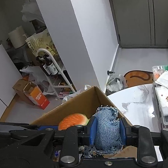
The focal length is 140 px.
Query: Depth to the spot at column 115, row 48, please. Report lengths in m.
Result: Approximately 1.67 m
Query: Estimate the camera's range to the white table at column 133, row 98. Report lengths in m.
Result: Approximately 0.37 m
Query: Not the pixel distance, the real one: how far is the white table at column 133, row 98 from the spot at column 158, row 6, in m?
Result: Approximately 1.47 m
